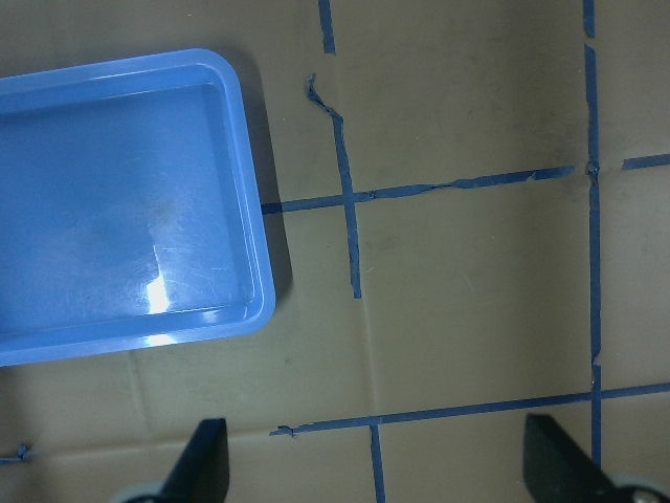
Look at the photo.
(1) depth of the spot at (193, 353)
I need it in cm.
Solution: 50.1
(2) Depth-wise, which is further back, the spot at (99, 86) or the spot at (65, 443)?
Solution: spot at (65, 443)
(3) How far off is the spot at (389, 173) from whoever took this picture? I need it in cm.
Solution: 46.6
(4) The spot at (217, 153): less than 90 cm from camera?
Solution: yes
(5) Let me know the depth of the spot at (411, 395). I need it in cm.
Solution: 51.0
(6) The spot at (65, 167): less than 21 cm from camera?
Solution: no
